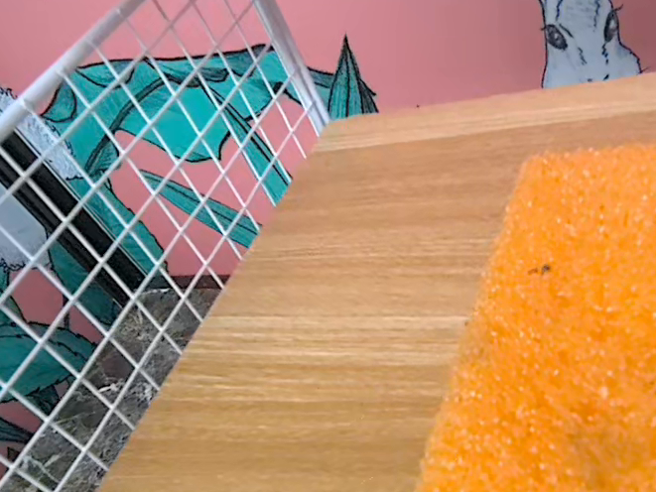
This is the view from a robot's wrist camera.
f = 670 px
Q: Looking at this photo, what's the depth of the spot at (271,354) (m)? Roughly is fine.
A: 0.19 m.
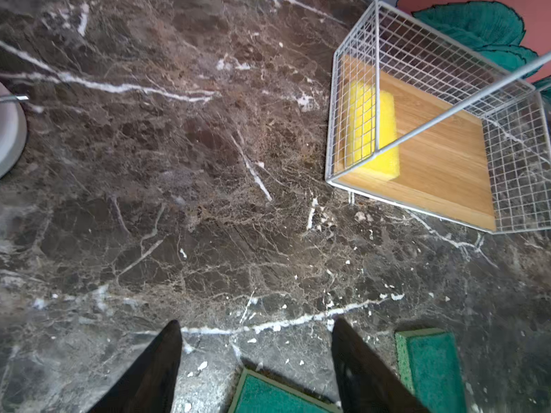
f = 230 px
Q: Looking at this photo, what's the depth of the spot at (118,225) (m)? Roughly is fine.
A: 0.20 m.
